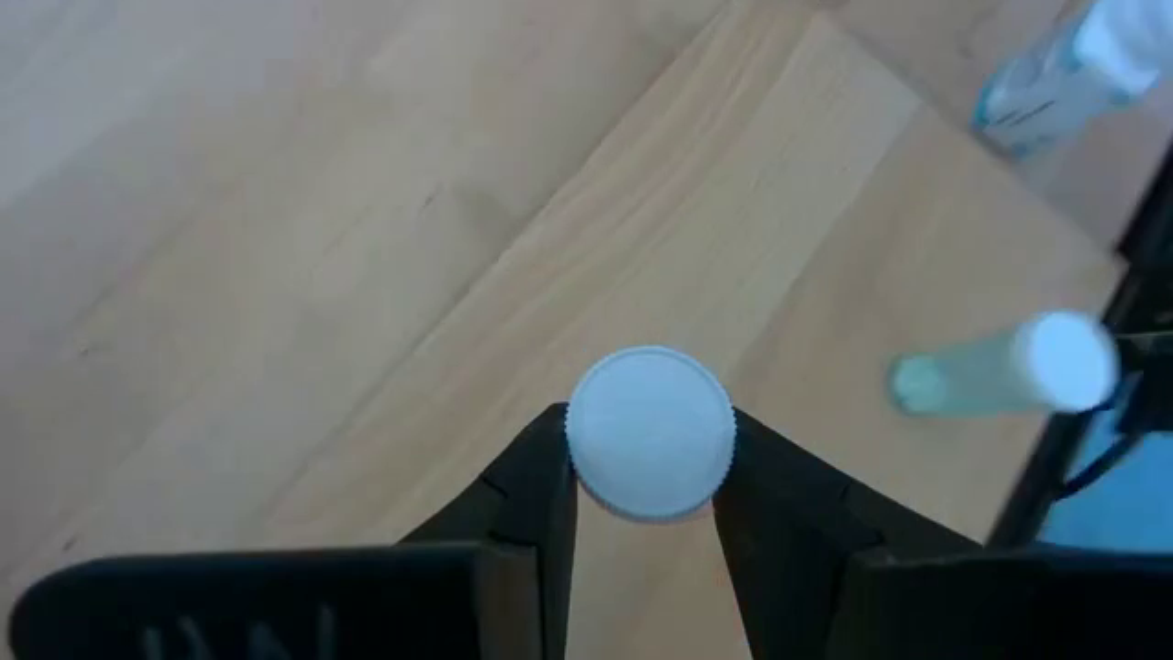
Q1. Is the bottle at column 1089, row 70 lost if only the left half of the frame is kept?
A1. yes

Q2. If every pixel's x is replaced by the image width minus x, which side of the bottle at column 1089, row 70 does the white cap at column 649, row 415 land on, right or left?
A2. right

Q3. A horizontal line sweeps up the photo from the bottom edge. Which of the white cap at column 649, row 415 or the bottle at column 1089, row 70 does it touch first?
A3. the white cap

